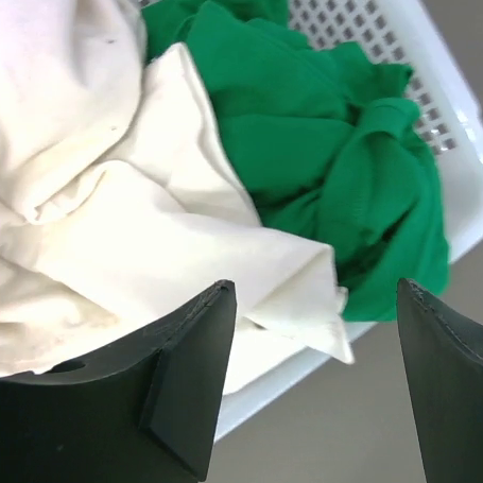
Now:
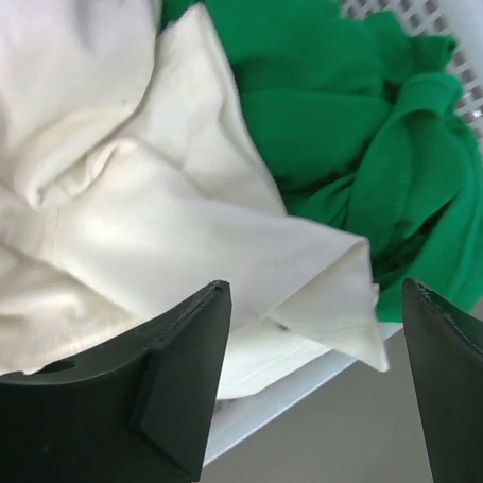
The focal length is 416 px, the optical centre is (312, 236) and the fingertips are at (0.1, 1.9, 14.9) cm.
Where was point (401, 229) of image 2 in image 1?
[365, 237]
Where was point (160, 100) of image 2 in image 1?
[146, 126]
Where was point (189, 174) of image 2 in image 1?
[173, 191]
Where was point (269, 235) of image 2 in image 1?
[245, 244]
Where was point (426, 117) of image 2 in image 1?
[384, 137]
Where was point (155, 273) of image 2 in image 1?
[141, 278]
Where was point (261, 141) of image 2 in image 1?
[237, 161]
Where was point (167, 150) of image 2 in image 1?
[152, 170]
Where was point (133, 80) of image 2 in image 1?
[121, 108]
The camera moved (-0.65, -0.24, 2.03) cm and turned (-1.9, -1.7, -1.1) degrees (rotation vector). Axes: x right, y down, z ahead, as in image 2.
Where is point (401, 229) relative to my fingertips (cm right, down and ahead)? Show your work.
Match in image 1: (365, 237)
Lens distortion: small
Without the rotation = (365, 237) rotated by (1.9, 1.7, 1.1) degrees = (378, 224)
Shift in x = 378 − 401 = -23 px
Pixels from centre = 378 − 312 = 66 px
Depth = (focal length × move right − pixels from centre × move ahead) ÷ shift = (416 × (-0.65) − 66 × 2.03) ÷ (-23) = (-270.4 − 133.98) ÷ (-23) = -404.38 ÷ (-23) = 17.6 cm
Right of the camera = (x − centre x) × depth ÷ focal length = (401 − 312) × 17.6 ÷ 416 = 3.8 cm
Down from the camera = (y − centre y) × depth ÷ focal length = (229 − 236) × 17.6 ÷ 416 = -0.3 cm
From the fingertips = (right, down, depth) − fingertips = (3.8, -0.3, 17.6) − (0.1, 1.9, 14.9) = (3.7, -2.2, 2.7) cm
Is that point where the fingertips would close? no
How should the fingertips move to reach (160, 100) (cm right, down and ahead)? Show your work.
Match in image 1: (146, 126)
Lens distortion: small
Without the rotation = (146, 126) rotated by (1.9, 1.7, 1.1) degrees = (161, 109)
Shift in y = 109 − 100 = 9 px, too small to triangulate
Depth ≈ 19.0 cm
Right of the camera = (x − centre x) × depth ÷ focal length = (160 − 312) × 19.0 ÷ 416 = -6.9 cm
Down from the camera = (y − centre y) × depth ÷ focal length = (100 − 236) × 19.0 ÷ 416 = -6.2 cm
From the fingertips = (right, down, depth) − fingertips = (-6.9, -6.2, 19.0) − (0.1, 1.9, 14.9) = (-7.0, -8.1, 4.1) cm
Is that point where the fingertips would close? no
